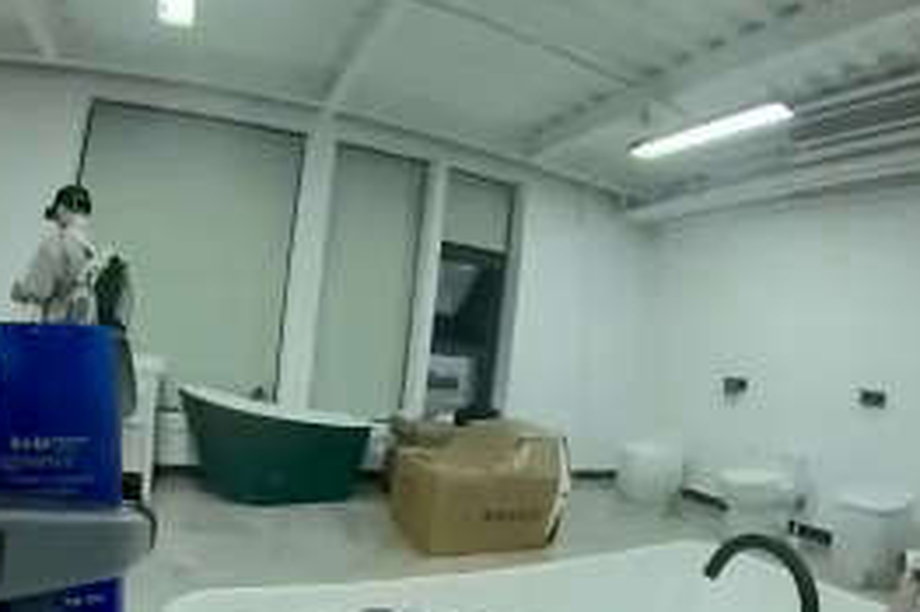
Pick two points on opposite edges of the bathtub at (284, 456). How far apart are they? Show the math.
Actual size ≈ 106.0 cm
Edges: (195, 439), (360, 472)
Size in pixels = sqrt((360 - 195)^2 + (472 - 439)^2) = 168 px
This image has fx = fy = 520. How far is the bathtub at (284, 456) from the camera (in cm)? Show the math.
Depth = focal length * actual size / size in pixels = 520 * 106.0 / 168 = 328.1 cm
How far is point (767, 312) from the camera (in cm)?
360.0
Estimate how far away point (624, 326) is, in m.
4.677
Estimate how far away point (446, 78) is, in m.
3.267
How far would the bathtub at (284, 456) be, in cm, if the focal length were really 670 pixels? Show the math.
Depth = focal length * actual size / size in pixels = 670 * 106.0 / 168 = 422.7 cm
